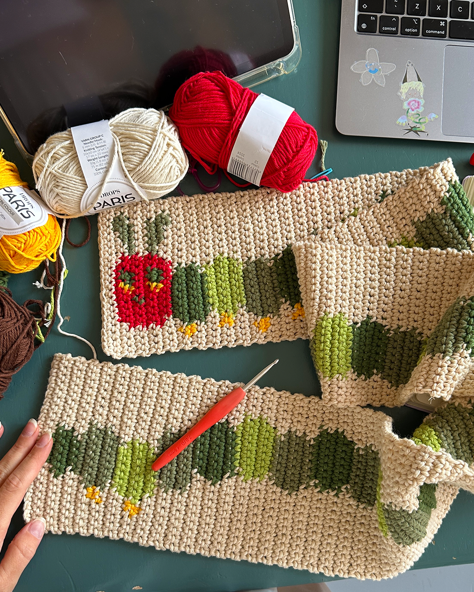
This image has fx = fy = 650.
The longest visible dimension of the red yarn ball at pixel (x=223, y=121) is 0.129 meters.
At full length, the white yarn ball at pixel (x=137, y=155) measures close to 0.126 meters.
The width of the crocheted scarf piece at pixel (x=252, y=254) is 0.139 meters.
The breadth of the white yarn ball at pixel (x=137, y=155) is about 0.073 meters.
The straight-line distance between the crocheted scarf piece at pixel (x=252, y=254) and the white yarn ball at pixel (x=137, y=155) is 0.135 meters.
